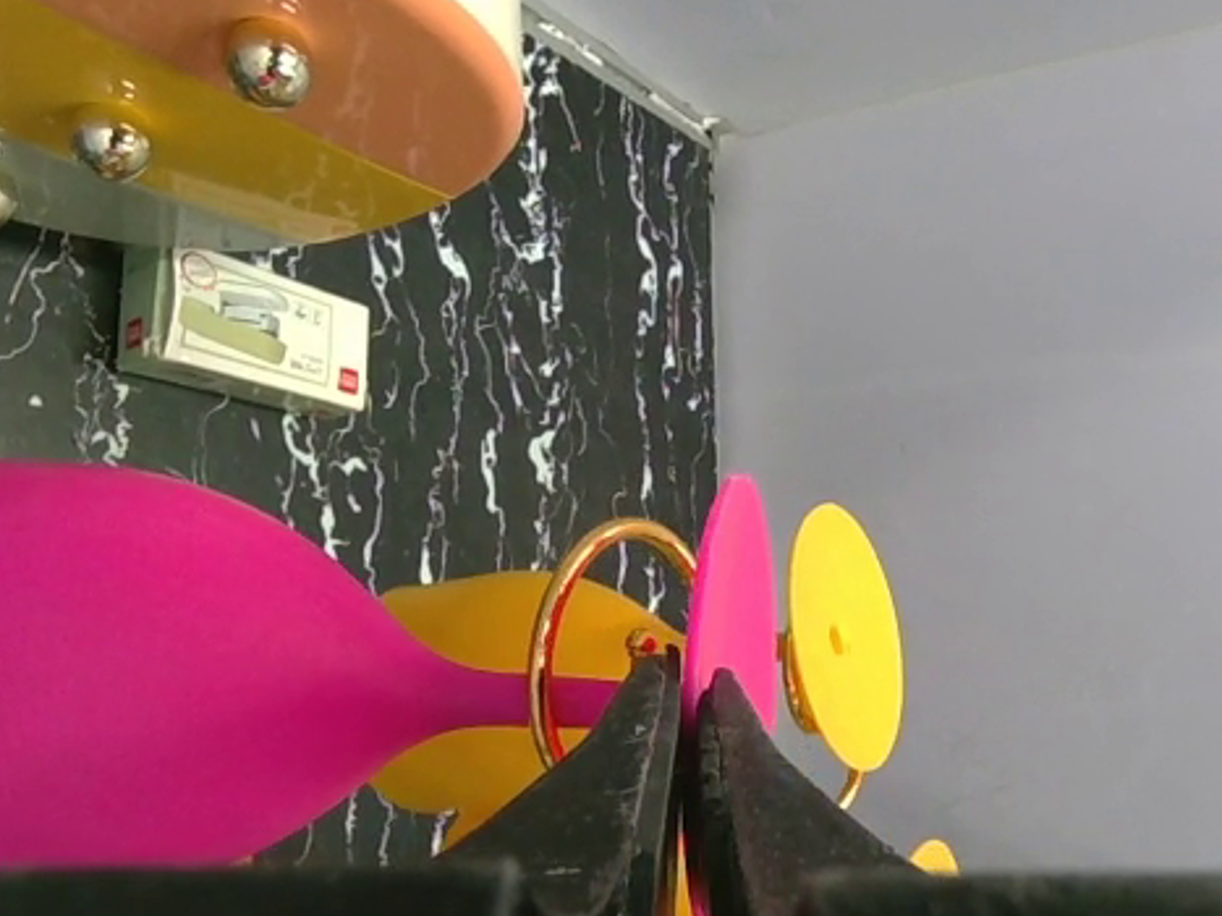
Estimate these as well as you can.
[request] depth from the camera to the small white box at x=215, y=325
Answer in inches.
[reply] 17.3 inches.
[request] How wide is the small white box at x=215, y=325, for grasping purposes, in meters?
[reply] 0.058 meters.
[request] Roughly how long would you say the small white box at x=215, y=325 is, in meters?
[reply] 0.114 meters.
